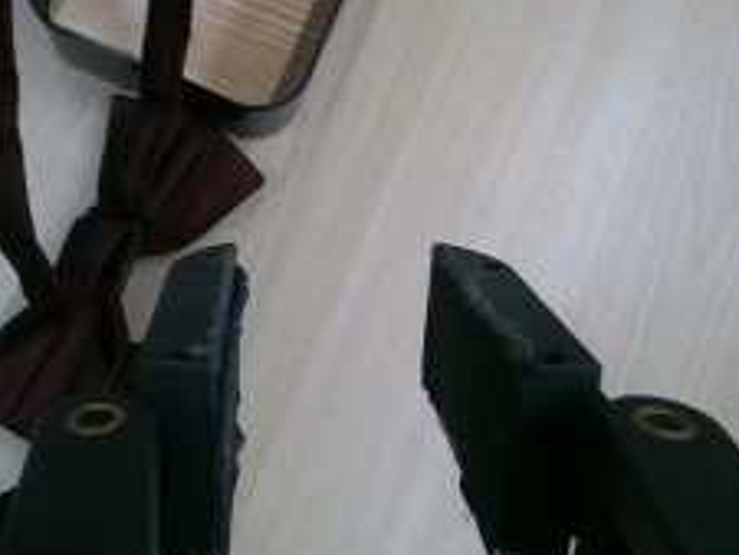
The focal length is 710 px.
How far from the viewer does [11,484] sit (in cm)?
22.1

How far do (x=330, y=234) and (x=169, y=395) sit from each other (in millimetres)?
183

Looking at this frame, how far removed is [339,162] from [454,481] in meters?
0.12

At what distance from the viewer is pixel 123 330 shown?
0.739 feet

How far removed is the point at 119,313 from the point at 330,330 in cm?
7.2

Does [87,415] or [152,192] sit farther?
[152,192]

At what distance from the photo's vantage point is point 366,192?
0.26 meters

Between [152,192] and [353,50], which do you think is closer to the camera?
[152,192]

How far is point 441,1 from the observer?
0.28 meters

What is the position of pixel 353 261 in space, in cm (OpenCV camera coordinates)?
(-0.7, -0.6, 25.6)

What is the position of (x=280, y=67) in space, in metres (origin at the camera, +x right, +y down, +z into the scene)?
(-0.032, -0.075, 0.250)

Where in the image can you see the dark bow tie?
[113,267]

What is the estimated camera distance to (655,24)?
29.6cm

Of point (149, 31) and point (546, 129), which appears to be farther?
point (546, 129)

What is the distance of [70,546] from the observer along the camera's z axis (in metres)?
0.05

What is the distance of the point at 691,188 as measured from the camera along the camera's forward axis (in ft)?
0.94

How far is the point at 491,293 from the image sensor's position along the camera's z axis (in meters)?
0.09

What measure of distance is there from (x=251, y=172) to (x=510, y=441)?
0.601 ft
